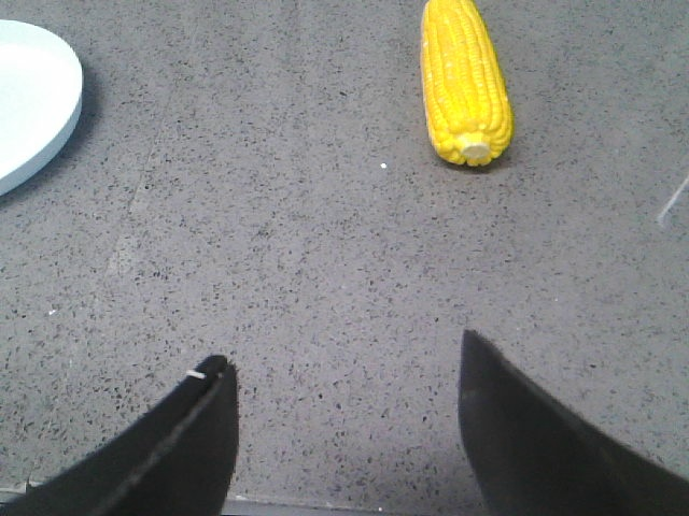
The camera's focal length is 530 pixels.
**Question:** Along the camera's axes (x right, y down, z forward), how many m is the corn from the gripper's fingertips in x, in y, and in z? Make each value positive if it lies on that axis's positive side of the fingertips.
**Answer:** (0.073, -0.124, 0.207)

